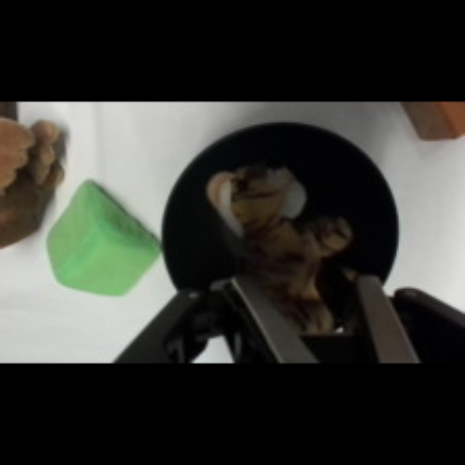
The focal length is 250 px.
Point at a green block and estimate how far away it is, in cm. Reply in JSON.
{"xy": [98, 239], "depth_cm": 21.4}
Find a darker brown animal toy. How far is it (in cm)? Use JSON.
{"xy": [30, 177], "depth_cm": 22.4}
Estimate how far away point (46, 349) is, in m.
0.311
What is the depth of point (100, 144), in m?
0.237
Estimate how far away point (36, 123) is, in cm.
21.8
